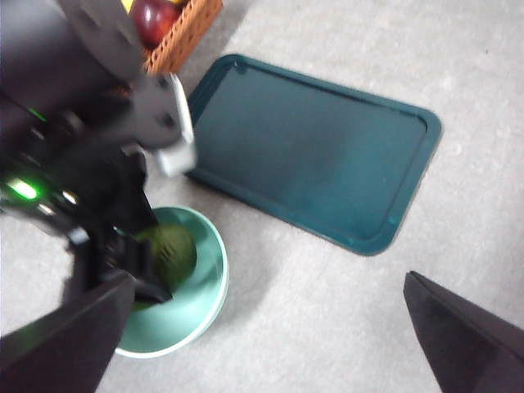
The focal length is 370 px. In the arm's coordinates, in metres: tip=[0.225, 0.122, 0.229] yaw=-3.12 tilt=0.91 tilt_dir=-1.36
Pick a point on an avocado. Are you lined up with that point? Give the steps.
Avocado: pixel (169, 250)
Spot straight below the gripper: (326, 356)
Offset right in the image ≈ -0.109 m
Offset up in the image ≈ 0.068 m
Image right, in the arm's axes = (cos(yaw), sin(yaw)) = (cos(-3.12), sin(-3.12)) = (-1.000, -0.022)
Image up, in the arm's axes = (-sin(yaw), cos(yaw)) = (0.022, -1.000)
Move = offset right × image right + offset up × image up = -0.109 × (-1.000, -0.022) + 0.068 × (0.022, -1.000) = (0.110, -0.066) m
New position = tip + move = (0.225, 0.122) + (0.110, -0.066) = (0.335, 0.056) m
Distance to move = √(0.110² + (-0.066)²) = 0.128 m
Lined up (within 0.02 m)? 0.128 ≥ 0.02, so no
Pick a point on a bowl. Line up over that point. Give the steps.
Bowl: pixel (205, 304)
Spot straight below the gripper: (326, 356)
Offset right in the image ≈ -0.104 m
Offset up in the image ≈ 0.043 m
Image right, in the arm's axes = (cos(yaw), sin(yaw)) = (cos(-3.12), sin(-3.12)) = (-1.000, -0.022)
Image up, in the arm's axes = (-sin(yaw), cos(yaw)) = (0.022, -1.000)
Move = offset right × image right + offset up × image up = -0.104 × (-1.000, -0.022) + 0.043 × (0.022, -1.000) = (0.105, -0.041) m
New position = tip + move = (0.225, 0.122) + (0.105, -0.041) = (0.330, 0.081) m
Distance to move = √(0.105² + (-0.041)²) = 0.113 m
Lined up already (within 0.02 m)? 0.113 ≥ 0.02, so no
